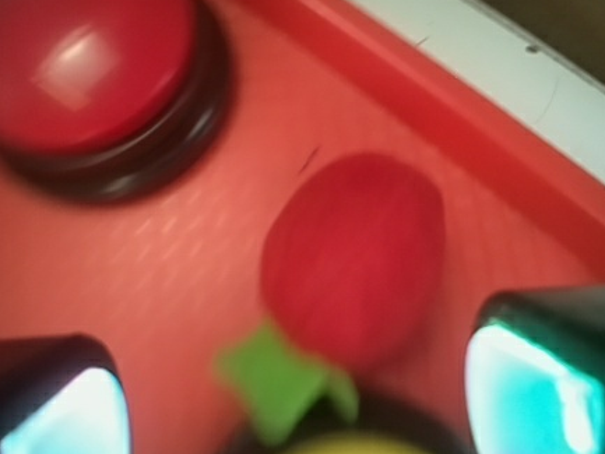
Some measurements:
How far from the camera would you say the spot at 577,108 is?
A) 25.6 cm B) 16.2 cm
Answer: B)
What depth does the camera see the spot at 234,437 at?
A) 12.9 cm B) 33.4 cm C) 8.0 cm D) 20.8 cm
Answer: A)
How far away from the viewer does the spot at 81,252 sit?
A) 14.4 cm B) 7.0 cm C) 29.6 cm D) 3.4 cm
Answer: A)
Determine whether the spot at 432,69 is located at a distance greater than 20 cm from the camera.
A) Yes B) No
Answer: B)
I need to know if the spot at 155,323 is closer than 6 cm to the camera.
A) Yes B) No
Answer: B)
